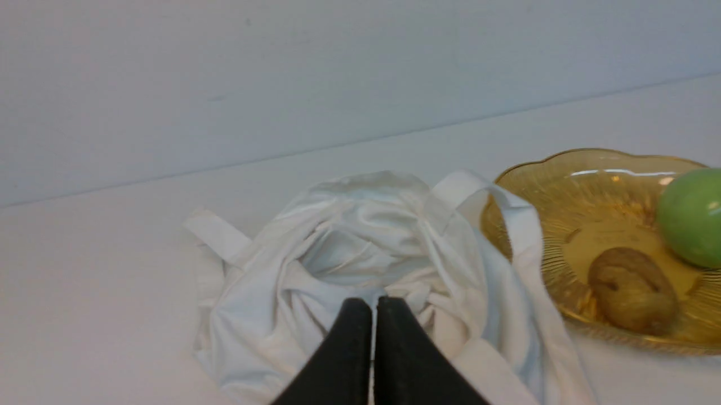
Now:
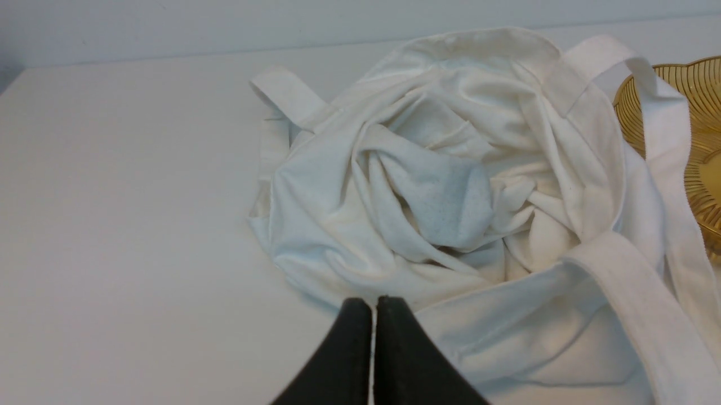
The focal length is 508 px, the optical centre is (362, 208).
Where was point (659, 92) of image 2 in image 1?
[511, 204]
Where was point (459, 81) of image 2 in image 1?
[358, 211]
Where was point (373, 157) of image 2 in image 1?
[294, 294]
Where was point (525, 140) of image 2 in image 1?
[418, 249]
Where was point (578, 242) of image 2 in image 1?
[469, 335]
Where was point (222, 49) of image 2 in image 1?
[151, 177]
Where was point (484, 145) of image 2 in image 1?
[387, 258]
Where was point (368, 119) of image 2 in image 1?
[287, 255]
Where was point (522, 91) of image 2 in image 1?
[407, 216]
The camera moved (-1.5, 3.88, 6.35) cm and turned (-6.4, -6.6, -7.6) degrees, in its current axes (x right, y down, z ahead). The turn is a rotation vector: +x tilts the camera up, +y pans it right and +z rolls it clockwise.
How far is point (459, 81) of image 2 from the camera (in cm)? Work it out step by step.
Same point in image 1: (358, 211)
Lens distortion: small
With the camera's turn undone = (358, 211) rotated by (6.4, 6.6, 7.6) degrees = (420, 157)
Parallax in y = 157 - 81 = 76 px
Pixels from centre = 157 - 208 = -51 px
Depth = (focal length * move down - pixels from centre * move ahead) / parallax = (508 * 3.88 - (-51) * 6.35) / 76 = (1971.04 - (-323.85)) / 76 = 2294.89 / 76 = 30.2 cm
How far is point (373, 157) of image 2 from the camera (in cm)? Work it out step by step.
Same point in image 1: (294, 294)
Lens distortion: small
With the camera's turn undone = (294, 294) rotated by (6.4, 6.6, 7.6) degrees = (346, 230)
Parallax in y = 230 - 157 = 73 px
Pixels from centre = 230 - 208 = 22 px
Depth = (focal length * move down - pixels from centre * move ahead) / parallax = (508 * 3.88 - 22 * 6.35) / 73 = (1971.04 - 139.7) / 73 = 1831.34 / 73 = 25.1 cm
